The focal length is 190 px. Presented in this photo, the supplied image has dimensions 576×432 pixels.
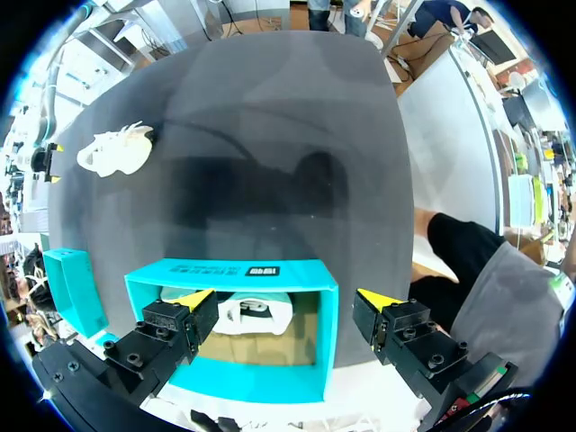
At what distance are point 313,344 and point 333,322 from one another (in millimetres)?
207

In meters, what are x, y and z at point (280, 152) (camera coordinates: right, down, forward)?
(-0.013, -0.138, 0.373)

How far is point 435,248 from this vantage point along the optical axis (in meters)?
0.565

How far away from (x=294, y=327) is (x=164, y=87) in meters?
0.727

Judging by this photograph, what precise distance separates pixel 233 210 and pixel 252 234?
6.3 centimetres

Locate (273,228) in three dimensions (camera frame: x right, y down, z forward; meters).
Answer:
(-0.027, 0.016, 0.380)

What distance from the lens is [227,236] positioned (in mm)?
381

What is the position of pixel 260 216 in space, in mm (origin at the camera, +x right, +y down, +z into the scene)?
(-53, -8, 379)

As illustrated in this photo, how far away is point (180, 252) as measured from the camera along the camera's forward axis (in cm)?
38.3

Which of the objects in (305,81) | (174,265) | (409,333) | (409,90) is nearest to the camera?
(409,333)

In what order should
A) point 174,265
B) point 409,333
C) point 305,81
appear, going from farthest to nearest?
1. point 305,81
2. point 174,265
3. point 409,333

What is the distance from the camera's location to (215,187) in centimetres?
37.6

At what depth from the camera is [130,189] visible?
1.235ft

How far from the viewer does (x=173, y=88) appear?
36.2 centimetres

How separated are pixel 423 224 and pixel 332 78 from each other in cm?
65.2

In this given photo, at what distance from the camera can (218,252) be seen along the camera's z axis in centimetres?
38.3

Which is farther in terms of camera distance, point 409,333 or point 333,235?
point 333,235

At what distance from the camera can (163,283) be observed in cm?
24.4

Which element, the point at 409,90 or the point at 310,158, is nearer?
the point at 310,158

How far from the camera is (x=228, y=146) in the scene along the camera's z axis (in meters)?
0.372

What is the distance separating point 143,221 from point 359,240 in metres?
0.515

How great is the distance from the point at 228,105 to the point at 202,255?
0.344 metres

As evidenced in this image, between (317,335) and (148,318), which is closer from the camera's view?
(148,318)
